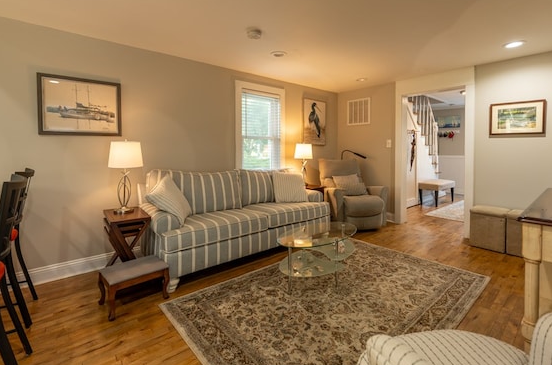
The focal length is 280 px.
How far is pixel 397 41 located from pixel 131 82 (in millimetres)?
2862

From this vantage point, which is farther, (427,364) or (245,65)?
(245,65)

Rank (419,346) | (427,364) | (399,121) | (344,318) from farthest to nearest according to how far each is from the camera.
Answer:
(399,121), (344,318), (419,346), (427,364)

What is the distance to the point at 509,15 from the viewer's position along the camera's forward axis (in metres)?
2.40

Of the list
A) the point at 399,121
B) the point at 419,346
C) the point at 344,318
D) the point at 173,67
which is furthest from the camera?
the point at 399,121

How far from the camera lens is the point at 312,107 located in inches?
196

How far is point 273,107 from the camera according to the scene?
444 cm

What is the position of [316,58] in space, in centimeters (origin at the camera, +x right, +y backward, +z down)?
(49, -342, -153)

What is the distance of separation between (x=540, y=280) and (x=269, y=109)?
3.59 metres

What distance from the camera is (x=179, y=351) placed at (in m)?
1.74

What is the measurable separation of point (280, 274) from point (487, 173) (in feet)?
10.2

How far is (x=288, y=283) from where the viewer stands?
254cm

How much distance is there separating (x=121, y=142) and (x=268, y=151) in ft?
7.43

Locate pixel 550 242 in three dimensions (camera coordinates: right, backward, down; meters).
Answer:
(1.27, -1.35, 0.27)

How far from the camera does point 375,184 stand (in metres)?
5.03

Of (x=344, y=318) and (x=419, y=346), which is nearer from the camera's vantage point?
(x=419, y=346)

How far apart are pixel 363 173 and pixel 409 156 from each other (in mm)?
1521

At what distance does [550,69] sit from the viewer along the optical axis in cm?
329

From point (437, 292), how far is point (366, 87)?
11.9 feet

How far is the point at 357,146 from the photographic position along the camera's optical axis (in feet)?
17.1

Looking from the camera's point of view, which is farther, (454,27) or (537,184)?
(537,184)

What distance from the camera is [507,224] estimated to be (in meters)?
3.44

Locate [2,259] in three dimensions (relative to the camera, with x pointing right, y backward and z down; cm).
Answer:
(-159, -161, 44)
